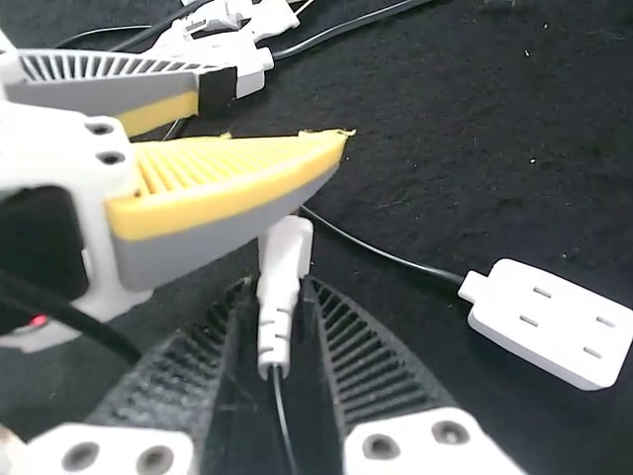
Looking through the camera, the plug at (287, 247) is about 4.9 inches away.
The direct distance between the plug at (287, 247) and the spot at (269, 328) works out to 0.9 inches.
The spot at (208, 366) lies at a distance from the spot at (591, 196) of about 6.9 inches.
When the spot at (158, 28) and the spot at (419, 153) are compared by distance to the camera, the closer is the spot at (419, 153).
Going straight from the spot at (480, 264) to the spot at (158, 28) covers 8.9 inches.
